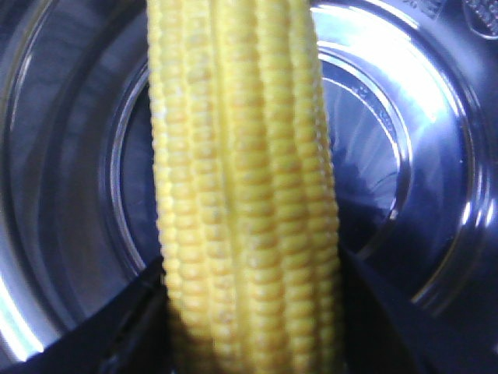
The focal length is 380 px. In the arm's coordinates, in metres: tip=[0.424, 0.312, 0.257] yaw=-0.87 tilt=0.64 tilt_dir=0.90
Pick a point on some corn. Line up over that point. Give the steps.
Corn: at (247, 222)
Going straight down, the gripper lands at: (256, 283)
Offset right in the image ≈ 0.004 m
Offset up in the image ≈ 0.014 m
Image right, in the arm's axes = (cos(yaw), sin(yaw)) = (cos(-0.87), sin(-0.87)) = (0.645, -0.764)
Image up, in the arm's axes = (-sin(yaw), cos(yaw)) = (0.764, 0.645)
Move = offset right · image right + offset up · image up = 0.004 · (0.645, -0.764) + 0.014 · (0.764, 0.645) = (0.013, 0.006) m
Target = tip + move = (0.424, 0.312) + (0.013, 0.006) = (0.437, 0.318) m
Distance to move = √(0.013² + 0.006²) = 0.014 m
Already lined up (within 0.02 m)? 0.014 < 0.02, so yes
